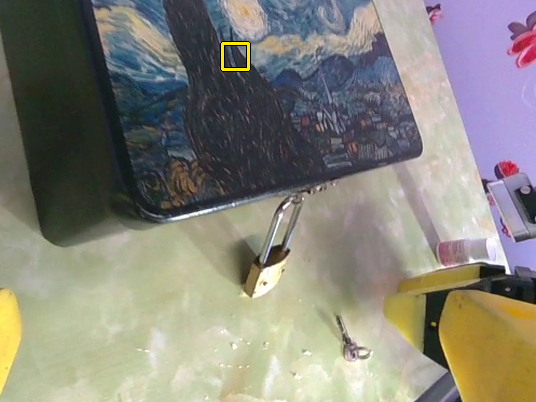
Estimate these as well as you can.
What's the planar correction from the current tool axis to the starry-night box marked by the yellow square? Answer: Right 0.2 centimetres / up 1.6 centimetres.
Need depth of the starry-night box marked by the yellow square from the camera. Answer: 19.4 centimetres.
